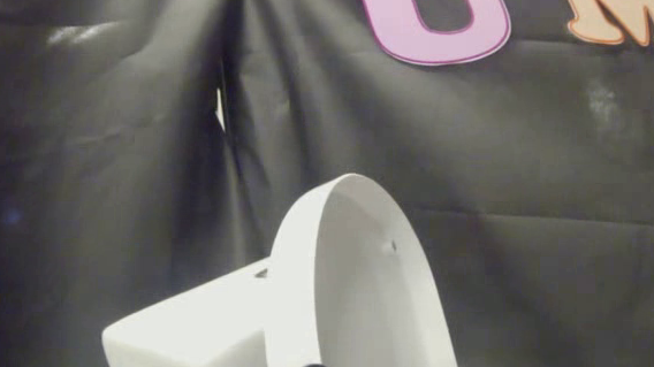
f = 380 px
Give the depth of pixel column 525, row 303 relative to the camera. Answer in a sentence.
Answer: In camera coordinates, pixel column 525, row 303 has a depth of 64.1 cm.
Which is nearer in depth, pixel column 524, row 120 or pixel column 252, row 53? Answer in a sentence.
Answer: In the comparison between pixel column 524, row 120 and pixel column 252, row 53, the closer to the camera is pixel column 524, row 120.
Depth of pixel column 271, row 102 from the viewer? Answer in a sentence.
Answer: The range from the camera to pixel column 271, row 102 is 77.5 cm.
Out of pixel column 447, row 36 and pixel column 152, row 76, which one is the farther away? Answer in a sentence.
Answer: Between pixel column 447, row 36 and pixel column 152, row 76, the object deeper in the scene is pixel column 447, row 36.
In this image, is pixel column 134, row 189 over 100 cm away from the camera?
Answer: No.
